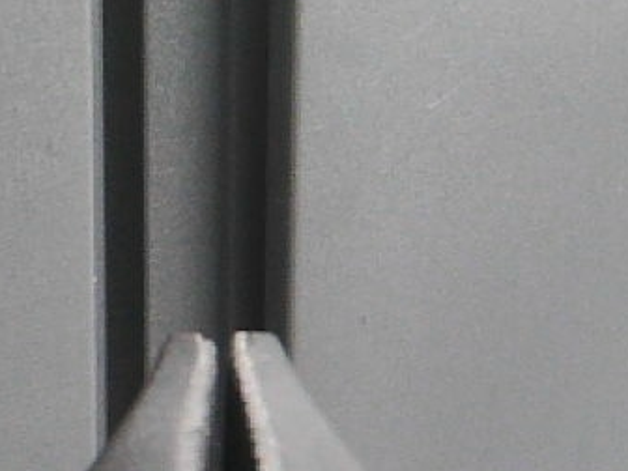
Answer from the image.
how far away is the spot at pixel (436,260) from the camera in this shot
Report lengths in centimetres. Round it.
Roughly 22 centimetres.
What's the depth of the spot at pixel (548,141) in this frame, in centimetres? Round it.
Roughly 22 centimetres.
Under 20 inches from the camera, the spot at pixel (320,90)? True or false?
True.
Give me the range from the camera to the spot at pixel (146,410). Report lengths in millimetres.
Roughly 91 millimetres.
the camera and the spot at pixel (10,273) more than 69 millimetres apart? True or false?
True.
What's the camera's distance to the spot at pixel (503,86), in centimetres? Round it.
Roughly 21 centimetres.
